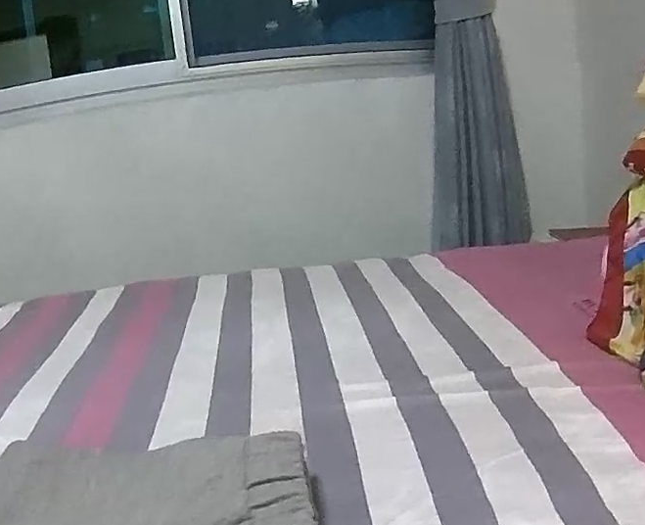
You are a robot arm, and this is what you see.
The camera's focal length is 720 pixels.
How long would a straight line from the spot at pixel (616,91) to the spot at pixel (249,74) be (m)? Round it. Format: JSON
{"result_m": 1.09}

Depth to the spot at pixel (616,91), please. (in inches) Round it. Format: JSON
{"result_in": 79}

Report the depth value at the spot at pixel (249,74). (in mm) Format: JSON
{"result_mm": 2123}

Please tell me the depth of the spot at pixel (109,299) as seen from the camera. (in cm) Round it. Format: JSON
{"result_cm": 135}

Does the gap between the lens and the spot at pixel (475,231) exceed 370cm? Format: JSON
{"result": false}

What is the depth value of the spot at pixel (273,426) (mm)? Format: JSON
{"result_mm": 747}

